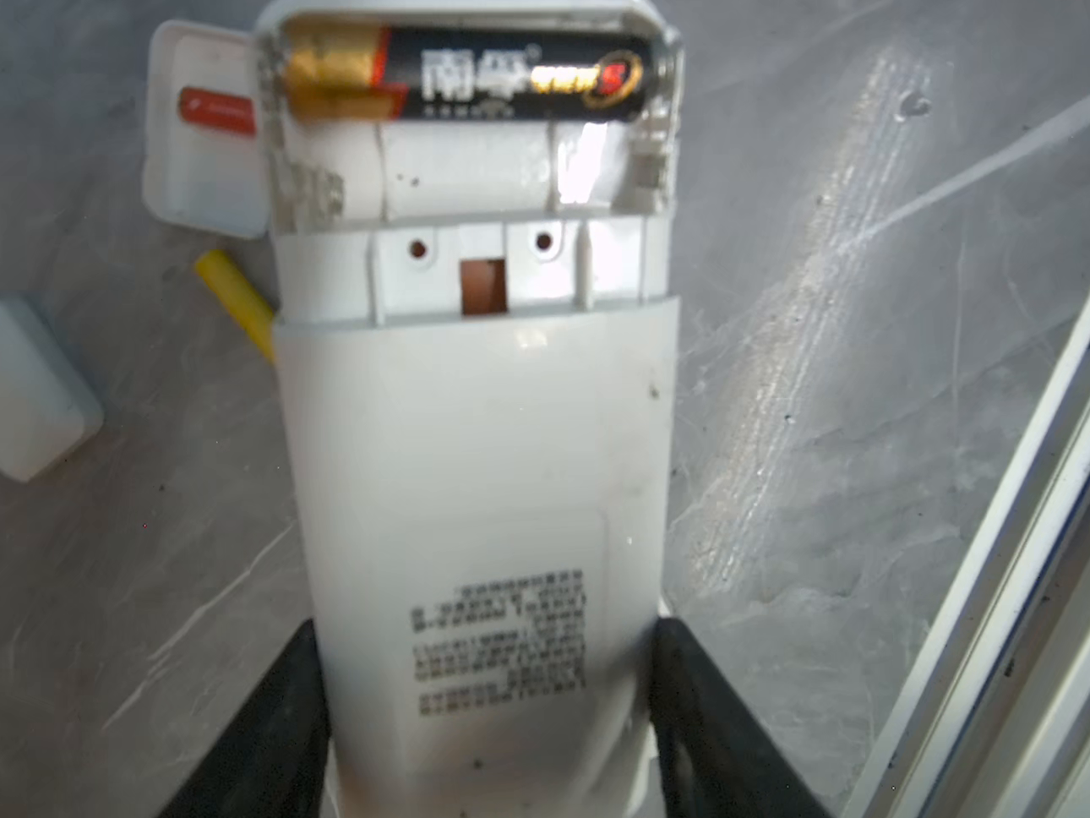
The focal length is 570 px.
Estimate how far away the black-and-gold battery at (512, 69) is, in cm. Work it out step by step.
Actual size: about 4.4 cm
Edges: (280, 69), (655, 70)
Size in pixels = sqrt((655 - 280)^2 + (70 - 69)^2) = 375 px
Depth = focal length * actual size / size in pixels = 570 * 4.4 / 375 = 6.7 cm
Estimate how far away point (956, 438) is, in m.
0.178
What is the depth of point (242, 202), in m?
0.185
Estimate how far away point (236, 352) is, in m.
0.195
